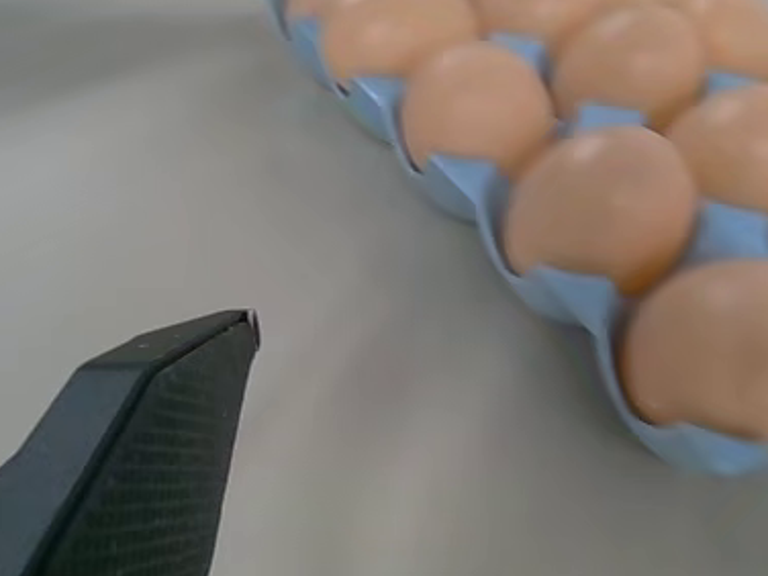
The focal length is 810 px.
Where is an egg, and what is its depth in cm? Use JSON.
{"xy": [601, 207], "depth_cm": 18.0}
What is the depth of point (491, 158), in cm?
20.8
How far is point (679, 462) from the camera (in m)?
0.165
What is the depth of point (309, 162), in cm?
25.0
